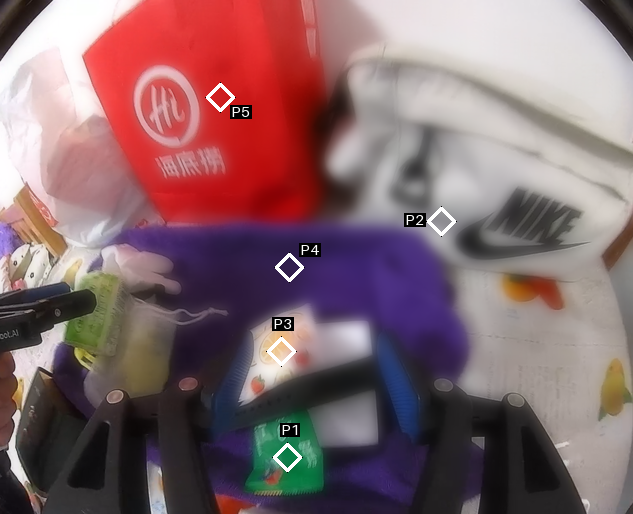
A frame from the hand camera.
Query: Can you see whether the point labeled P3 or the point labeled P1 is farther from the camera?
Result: point labeled P3
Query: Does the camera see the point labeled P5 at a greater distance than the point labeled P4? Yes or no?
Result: No.
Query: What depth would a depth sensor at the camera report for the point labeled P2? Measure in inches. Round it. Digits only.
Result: 7
